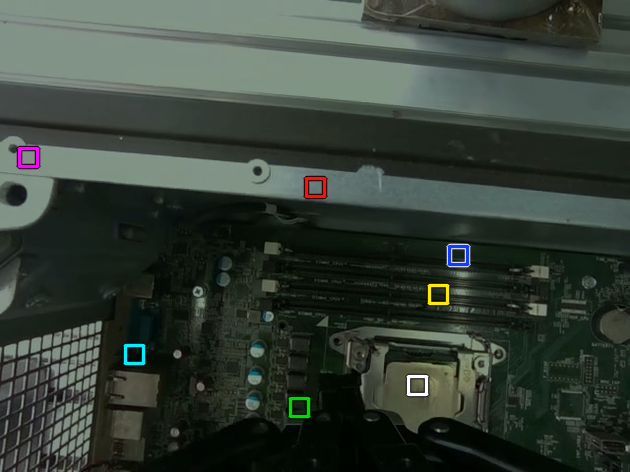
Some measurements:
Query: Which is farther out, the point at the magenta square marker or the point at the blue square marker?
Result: the point at the blue square marker
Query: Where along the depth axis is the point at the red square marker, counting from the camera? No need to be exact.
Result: approximately 8cm
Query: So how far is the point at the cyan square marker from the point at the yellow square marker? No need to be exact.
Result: approximately 17cm
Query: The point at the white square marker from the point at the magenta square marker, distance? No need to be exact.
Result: approximately 20cm
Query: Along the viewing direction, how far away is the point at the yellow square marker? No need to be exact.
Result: approximately 23cm
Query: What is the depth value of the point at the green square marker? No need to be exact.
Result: approximately 22cm
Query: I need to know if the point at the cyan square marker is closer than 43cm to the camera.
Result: yes
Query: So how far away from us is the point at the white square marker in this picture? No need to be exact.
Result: approximately 22cm
